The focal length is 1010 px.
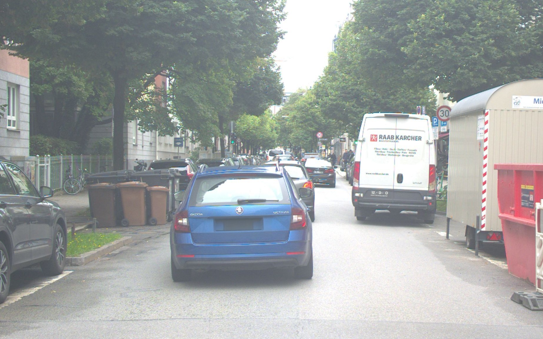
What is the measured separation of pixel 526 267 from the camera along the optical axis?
1339 centimetres

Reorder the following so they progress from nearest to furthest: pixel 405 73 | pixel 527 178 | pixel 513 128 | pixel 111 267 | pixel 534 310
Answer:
pixel 534 310 < pixel 527 178 < pixel 111 267 < pixel 513 128 < pixel 405 73

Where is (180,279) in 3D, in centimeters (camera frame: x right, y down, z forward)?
(-110, 133, 1218)

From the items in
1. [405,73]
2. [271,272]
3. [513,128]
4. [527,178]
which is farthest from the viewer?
[405,73]

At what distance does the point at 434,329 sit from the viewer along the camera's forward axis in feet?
30.1

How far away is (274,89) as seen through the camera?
6745cm

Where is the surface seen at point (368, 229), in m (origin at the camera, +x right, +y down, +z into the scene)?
(2.10, 1.29, 21.70)

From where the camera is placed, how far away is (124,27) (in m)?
25.3

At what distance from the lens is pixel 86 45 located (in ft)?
83.9

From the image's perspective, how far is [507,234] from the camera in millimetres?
16185

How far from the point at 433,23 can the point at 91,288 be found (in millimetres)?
18293

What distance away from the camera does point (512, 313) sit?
34.0 ft

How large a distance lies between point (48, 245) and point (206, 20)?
13596 millimetres

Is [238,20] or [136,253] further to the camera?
[238,20]

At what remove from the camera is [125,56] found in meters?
26.5

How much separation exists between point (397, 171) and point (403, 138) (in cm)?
79

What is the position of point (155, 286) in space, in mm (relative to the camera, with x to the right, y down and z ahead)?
(-1415, 1418, 12293)

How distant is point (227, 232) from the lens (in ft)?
37.6

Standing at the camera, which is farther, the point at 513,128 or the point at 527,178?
the point at 513,128

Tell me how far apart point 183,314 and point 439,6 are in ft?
68.1

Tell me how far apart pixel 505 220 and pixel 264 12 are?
13414 millimetres

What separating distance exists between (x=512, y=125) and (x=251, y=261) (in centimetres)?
659

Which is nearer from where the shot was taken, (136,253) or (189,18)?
(136,253)
